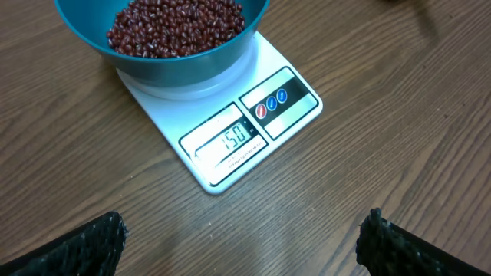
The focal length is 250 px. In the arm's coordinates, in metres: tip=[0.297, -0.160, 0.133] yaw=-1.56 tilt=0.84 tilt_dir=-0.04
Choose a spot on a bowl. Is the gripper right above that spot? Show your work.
Bowl: pixel (87, 14)
Where the gripper would land: (236, 234)
Offset right in the image ≈ -0.130 m
Offset up in the image ≈ 0.170 m
Image right, in the arm's axes = (cos(yaw), sin(yaw)) = (cos(-1.56), sin(-1.56)) = (0.011, -1.000)
Image up, in the arm's axes = (-sin(yaw), cos(yaw)) = (1.000, 0.011)
Move = offset right × image right + offset up × image up = -0.130 × (0.011, -1.000) + 0.170 × (1.000, 0.011) = (0.169, 0.132) m
Goal = tip + move = (0.297, -0.160) + (0.169, 0.132) = (0.466, -0.028) m
Distance to move = √(0.169² + 0.132²) = 0.214 m
Lined up (within 0.02 m)? 0.214 ≥ 0.02, so no
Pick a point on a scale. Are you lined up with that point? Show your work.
Scale: pixel (225, 118)
Where the gripper would land: (236, 234)
Offset right in the image ≈ -0.013 m
Offset up in the image ≈ 0.105 m
Image right, in the arm's axes = (cos(yaw), sin(yaw)) = (cos(-1.56), sin(-1.56)) = (0.011, -1.000)
Image up, in the arm's axes = (-sin(yaw), cos(yaw)) = (1.000, 0.011)
Move = offset right × image right + offset up × image up = -0.013 × (0.011, -1.000) + 0.105 × (1.000, 0.011) = (0.105, 0.014) m
Goal = tip + move = (0.297, -0.160) + (0.105, 0.014) = (0.402, -0.146) m
Distance to move = √(0.105² + 0.014²) = 0.106 m
Lined up (within 0.02 m)? 0.106 ≥ 0.02, so no
